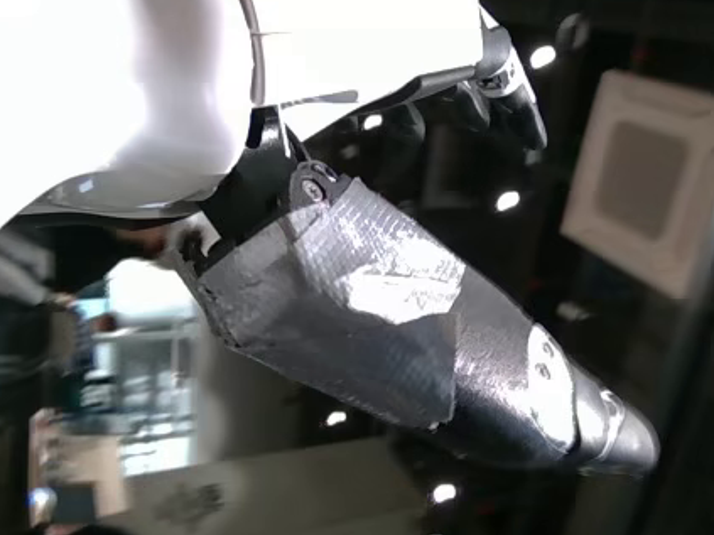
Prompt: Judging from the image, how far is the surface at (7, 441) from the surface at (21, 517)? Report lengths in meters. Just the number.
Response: 0.29

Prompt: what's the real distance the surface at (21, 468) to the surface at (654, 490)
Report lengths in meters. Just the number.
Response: 2.57

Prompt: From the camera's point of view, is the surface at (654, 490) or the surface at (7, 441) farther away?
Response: surface at (7, 441)

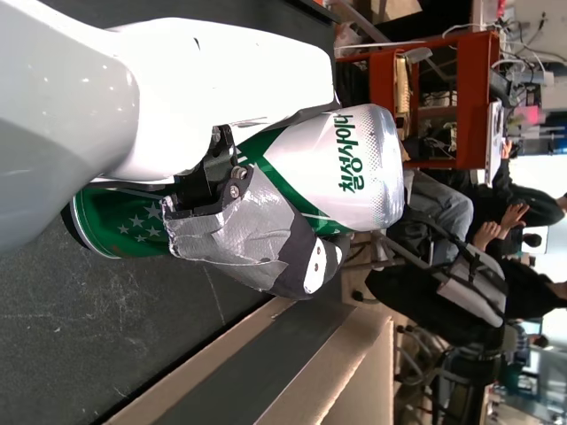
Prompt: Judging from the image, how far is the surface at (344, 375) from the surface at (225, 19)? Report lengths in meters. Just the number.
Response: 0.25

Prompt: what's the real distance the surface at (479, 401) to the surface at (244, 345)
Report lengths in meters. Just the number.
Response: 2.74

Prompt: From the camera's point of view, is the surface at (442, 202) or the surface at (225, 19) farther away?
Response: surface at (442, 202)

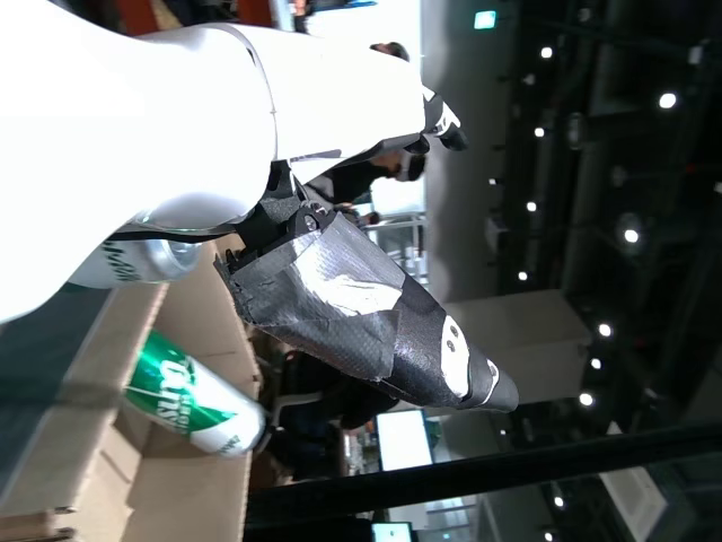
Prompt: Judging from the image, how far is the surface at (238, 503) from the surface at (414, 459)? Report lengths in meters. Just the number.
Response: 2.51

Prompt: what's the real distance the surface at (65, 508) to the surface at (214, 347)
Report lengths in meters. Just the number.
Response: 0.25

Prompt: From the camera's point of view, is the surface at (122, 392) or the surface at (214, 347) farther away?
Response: surface at (214, 347)

